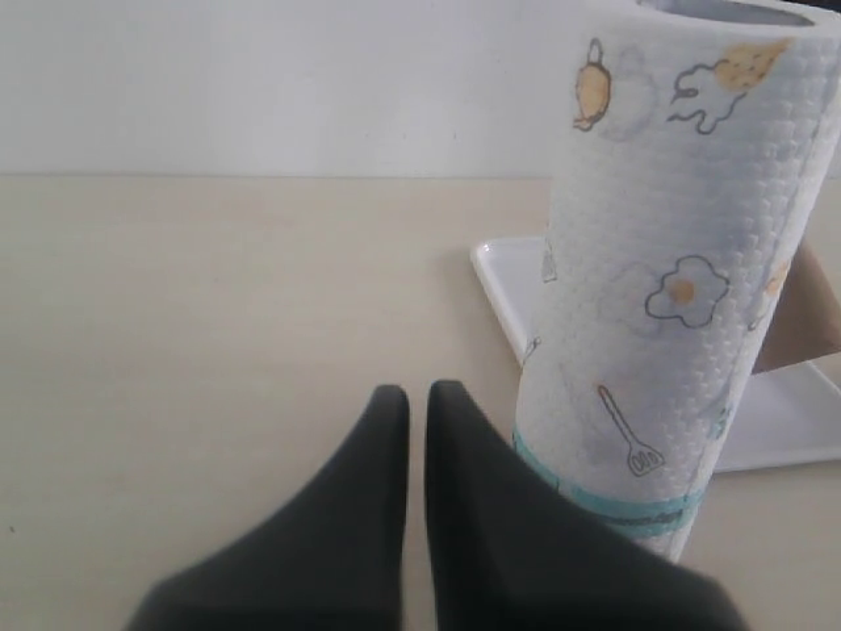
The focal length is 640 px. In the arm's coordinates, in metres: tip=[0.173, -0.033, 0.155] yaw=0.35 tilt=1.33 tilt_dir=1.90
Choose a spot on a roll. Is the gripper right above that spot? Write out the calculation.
Roll: at (672, 288)
Going straight down, the gripper lands: below the image
Gap right in the image ≈ 0.074 m
Gap up in the image ≈ 0.078 m
Image right, in the arm's axes = (cos(yaw), sin(yaw)) = (cos(0.35), sin(0.35)) = (0.939, 0.343)
Image up, in the arm's axes = (-sin(yaw), cos(yaw)) = (-0.343, 0.939)
Move = gap right × image right + gap up × image up = 0.074 × (0.939, 0.343) + 0.078 × (-0.343, 0.939) = (0.043, 0.099) m
New position = tip + move = (0.173, -0.033) + (0.043, 0.099) = (0.216, 0.066) m
Length of the move = √(0.043² + 0.099²) = 0.108 m
Lined up (within 0.02 m)? 0.108 ≥ 0.02, so no
